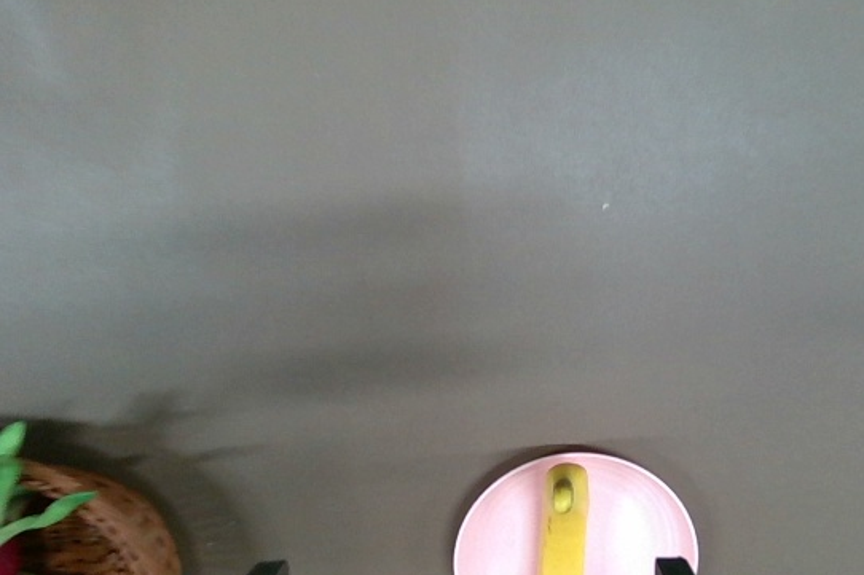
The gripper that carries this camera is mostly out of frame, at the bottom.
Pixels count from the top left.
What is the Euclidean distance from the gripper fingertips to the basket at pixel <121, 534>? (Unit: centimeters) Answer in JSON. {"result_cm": 39.1}
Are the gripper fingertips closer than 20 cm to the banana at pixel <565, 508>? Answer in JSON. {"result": false}
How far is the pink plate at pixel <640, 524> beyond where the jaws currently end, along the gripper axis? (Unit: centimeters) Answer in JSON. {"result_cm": 32.8}
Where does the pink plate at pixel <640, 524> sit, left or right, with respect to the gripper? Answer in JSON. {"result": "right"}
